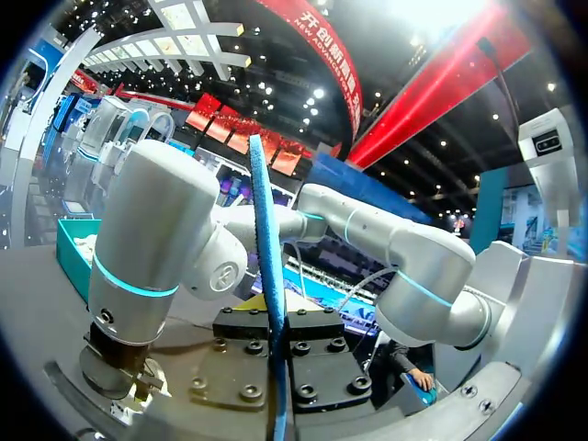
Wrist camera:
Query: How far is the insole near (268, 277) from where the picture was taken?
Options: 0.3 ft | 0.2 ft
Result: 0.3 ft
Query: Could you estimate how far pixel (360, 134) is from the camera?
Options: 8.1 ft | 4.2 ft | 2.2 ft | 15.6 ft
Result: 15.6 ft
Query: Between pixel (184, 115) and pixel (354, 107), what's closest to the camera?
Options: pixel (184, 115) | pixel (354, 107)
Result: pixel (354, 107)
